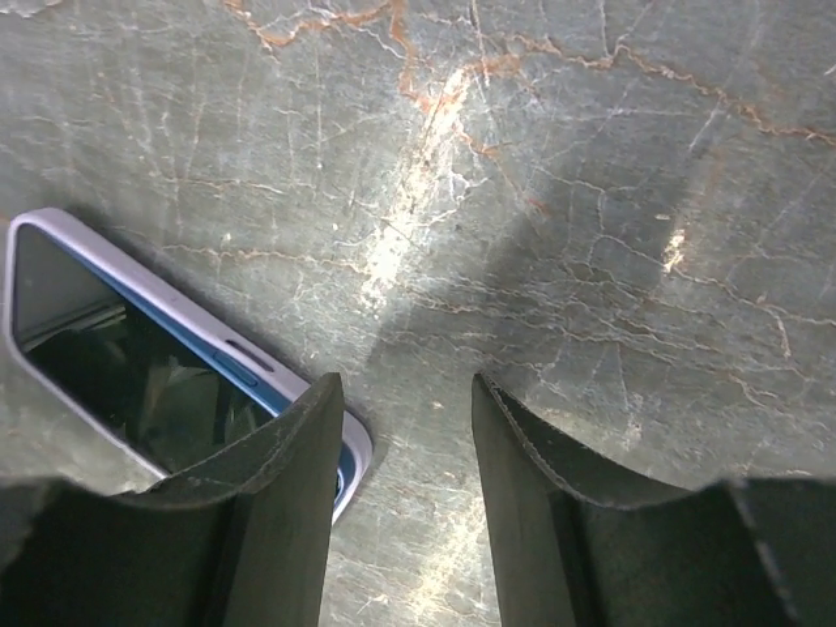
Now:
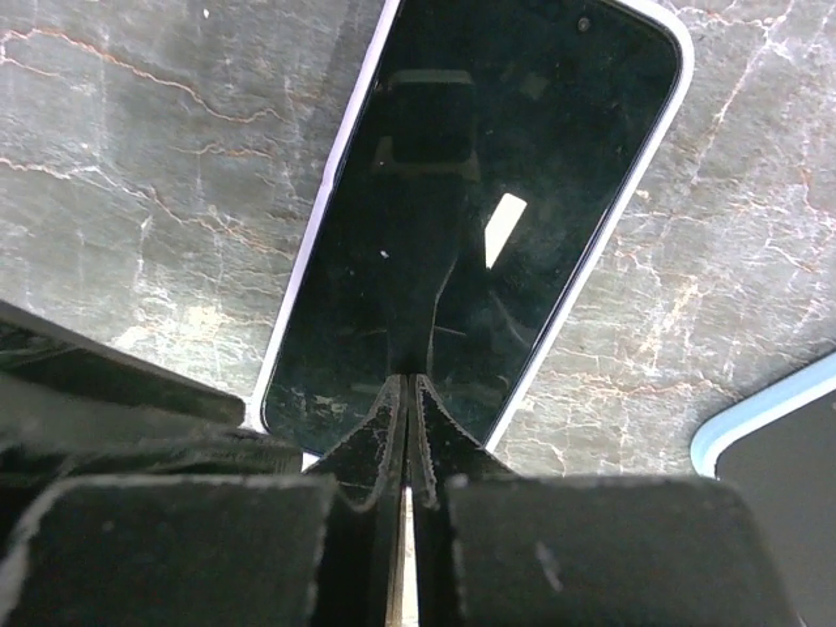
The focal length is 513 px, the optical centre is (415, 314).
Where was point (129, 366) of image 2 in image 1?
moved
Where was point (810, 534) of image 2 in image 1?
out of view
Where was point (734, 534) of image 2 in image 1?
on the gripper
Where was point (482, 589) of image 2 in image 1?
on the gripper
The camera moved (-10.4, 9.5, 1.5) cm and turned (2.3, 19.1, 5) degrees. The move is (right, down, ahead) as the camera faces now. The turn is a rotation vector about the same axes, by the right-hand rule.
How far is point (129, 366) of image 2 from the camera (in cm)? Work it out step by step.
Match in image 1: it moved, so can't triangulate
Depth ~ 9.7 cm
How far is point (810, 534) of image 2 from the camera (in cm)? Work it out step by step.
Match in image 1: out of view, so can't triangulate
Depth ~ 17.3 cm
